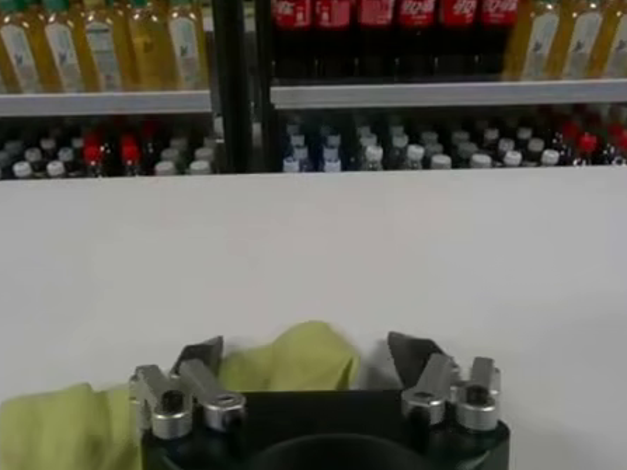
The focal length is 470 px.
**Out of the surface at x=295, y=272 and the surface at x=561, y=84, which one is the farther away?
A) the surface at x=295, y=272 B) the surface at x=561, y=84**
B

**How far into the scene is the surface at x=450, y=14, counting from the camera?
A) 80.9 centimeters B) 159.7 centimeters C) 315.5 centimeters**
A

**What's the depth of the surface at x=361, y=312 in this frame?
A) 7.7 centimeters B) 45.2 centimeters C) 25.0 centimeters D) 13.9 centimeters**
C

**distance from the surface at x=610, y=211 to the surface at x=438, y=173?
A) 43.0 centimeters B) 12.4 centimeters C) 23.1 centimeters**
B

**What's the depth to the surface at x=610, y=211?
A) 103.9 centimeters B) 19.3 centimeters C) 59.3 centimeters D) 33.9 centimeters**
D

